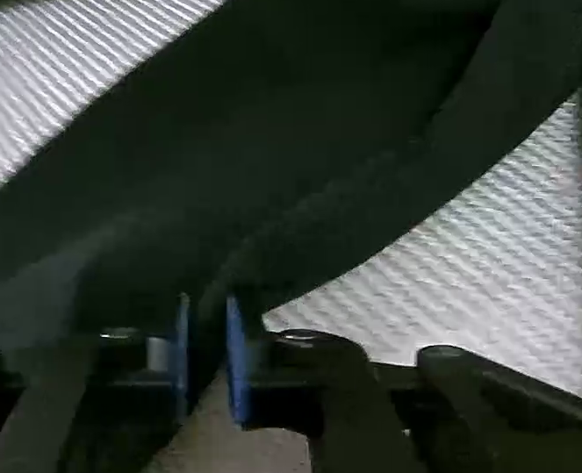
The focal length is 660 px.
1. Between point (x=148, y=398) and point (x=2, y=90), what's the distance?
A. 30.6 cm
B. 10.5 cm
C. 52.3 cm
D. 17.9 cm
D.
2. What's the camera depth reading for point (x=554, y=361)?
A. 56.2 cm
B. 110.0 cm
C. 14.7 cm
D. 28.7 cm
C.
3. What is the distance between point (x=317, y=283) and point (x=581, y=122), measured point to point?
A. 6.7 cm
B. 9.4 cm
B.
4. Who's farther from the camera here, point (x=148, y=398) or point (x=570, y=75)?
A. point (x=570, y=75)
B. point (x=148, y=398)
A.
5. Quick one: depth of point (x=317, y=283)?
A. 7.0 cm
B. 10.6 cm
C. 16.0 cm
C.
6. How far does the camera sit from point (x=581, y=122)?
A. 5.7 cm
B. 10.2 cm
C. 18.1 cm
C.
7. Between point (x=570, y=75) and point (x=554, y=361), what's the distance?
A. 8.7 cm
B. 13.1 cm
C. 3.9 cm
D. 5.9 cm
A.
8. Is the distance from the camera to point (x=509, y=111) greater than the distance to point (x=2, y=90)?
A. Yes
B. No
B.
